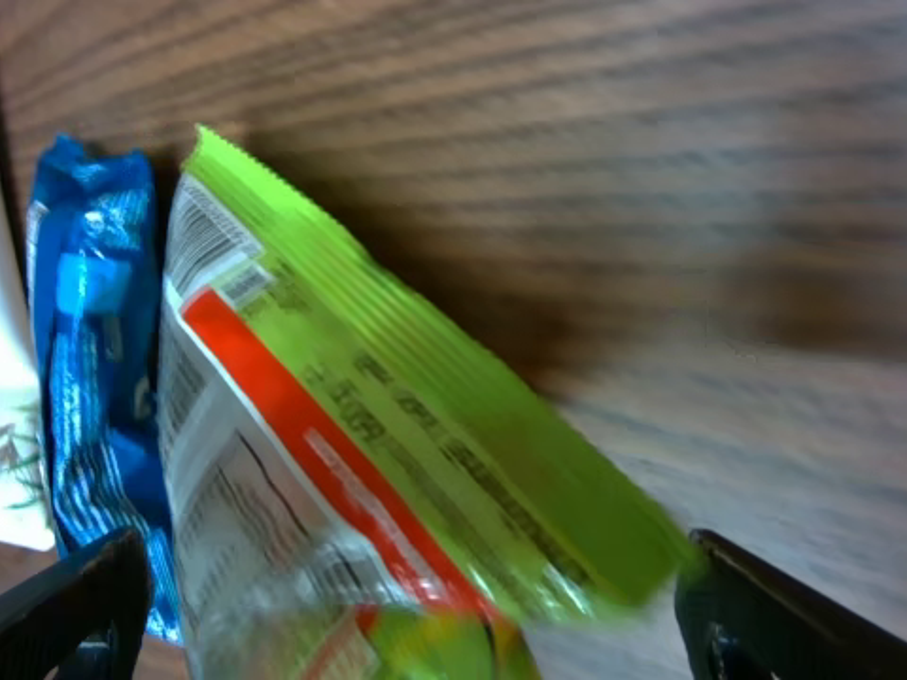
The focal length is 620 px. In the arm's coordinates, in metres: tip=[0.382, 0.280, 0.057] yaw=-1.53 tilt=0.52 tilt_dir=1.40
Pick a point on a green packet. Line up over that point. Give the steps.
Green packet: at (388, 488)
Going straight down, the gripper lands at: (408, 562)
Offset right in the image ~ -0.006 m
Offset up in the image ~ 0.010 m
Image right, in the arm's axes = (cos(yaw), sin(yaw)) = (cos(-1.53), sin(-1.53)) = (0.041, -0.999)
Image up, in the arm's axes = (-sin(yaw), cos(yaw)) = (0.999, 0.041)
Move = offset right * image right + offset up * image up = -0.006 * (0.041, -0.999) + 0.010 * (0.999, 0.041) = (0.010, 0.006) m
New position = tip + move = (0.382, 0.280) + (0.010, 0.006) = (0.392, 0.286) m
Length of the move = sqrt(0.010**2 + 0.006**2) = 0.012 m
Already lined up (within 0.02 m)? 0.012 < 0.02, so yes
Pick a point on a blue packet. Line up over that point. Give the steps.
Blue packet: at (89, 223)
Going straight down, the gripper lands at: (408, 562)
Offset right in the image ~ -0.131 m
Offset up in the image ~ 0.038 m
Image right, in the arm's axes = (cos(yaw), sin(yaw)) = (cos(-1.53), sin(-1.53)) = (0.041, -0.999)
Image up, in the arm's axes = (-sin(yaw), cos(yaw)) = (0.999, 0.041)
Move = offset right * image right + offset up * image up = -0.131 * (0.041, -0.999) + 0.038 * (0.999, 0.041) = (0.033, 0.132) m
New position = tip + move = (0.382, 0.280) + (0.033, 0.132) = (0.415, 0.412) m
Length of the move = sqrt(0.033**2 + 0.132**2) = 0.136 m
Already lined up (within 0.02 m)? 0.136 >= 0.02, so no
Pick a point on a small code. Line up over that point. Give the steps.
Small code: at (208, 235)
Going straight down, the gripper lands at: (408, 562)
Offset right in the image ~ -0.069 m
Offset up in the image ~ 0.041 m
Image right, in the arm's axes = (cos(yaw), sin(yaw)) = (cos(-1.53), sin(-1.53)) = (0.041, -0.999)
Image up, in the arm's axes = (-sin(yaw), cos(yaw)) = (0.999, 0.041)
Move = offset right * image right + offset up * image up = -0.069 * (0.041, -0.999) + 0.041 * (0.999, 0.041) = (0.038, 0.071) m
New position = tip + move = (0.382, 0.280) + (0.038, 0.071) = (0.420, 0.351) m
Length of the move = sqrt(0.038**2 + 0.071**2) = 0.081 m
Already lined up (within 0.02 m)? 0.081 >= 0.02, so no
